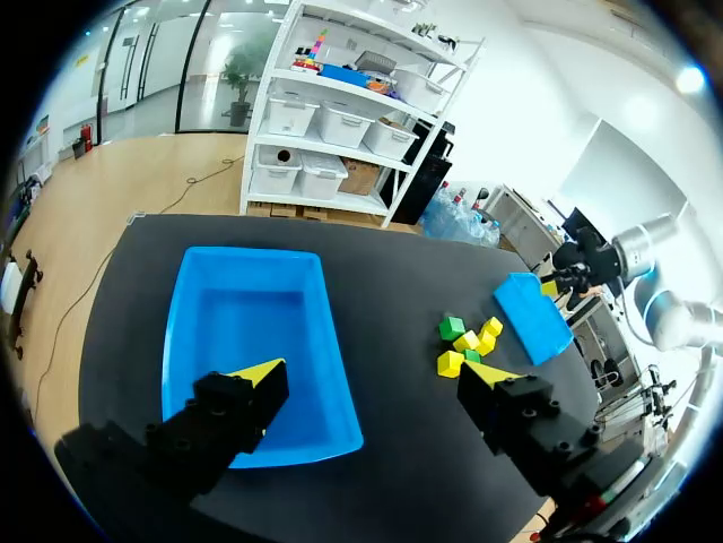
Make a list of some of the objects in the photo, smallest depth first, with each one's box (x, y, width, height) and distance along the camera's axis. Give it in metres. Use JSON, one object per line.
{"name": "large blue plastic tray", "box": [162, 247, 201, 221], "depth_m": 0.266}
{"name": "yellow cube", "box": [437, 351, 27, 27], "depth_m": 0.319}
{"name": "yellow cube", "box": [453, 330, 26, 23], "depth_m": 0.359}
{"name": "green cube", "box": [438, 317, 27, 25], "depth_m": 0.366}
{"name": "yellow cube", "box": [476, 328, 20, 28], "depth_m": 0.374}
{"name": "yellow cube", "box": [482, 317, 21, 20], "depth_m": 0.411}
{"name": "large blue plastic tray", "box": [494, 273, 79, 92], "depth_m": 0.423}
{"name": "white storage shelf", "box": [272, 68, 164, 55], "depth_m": 1.011}
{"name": "white storage shelf", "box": [255, 120, 156, 52], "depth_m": 1.190}
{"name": "clear plastic storage box", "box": [299, 152, 49, 48], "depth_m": 1.398}
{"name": "cardboard box", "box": [246, 201, 25, 16], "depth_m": 1.426}
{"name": "cardboard box", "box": [338, 157, 42, 39], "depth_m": 1.649}
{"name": "white storage shelf", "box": [247, 183, 142, 33], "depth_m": 1.754}
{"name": "plastic water bottle", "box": [419, 181, 33, 46], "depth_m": 1.894}

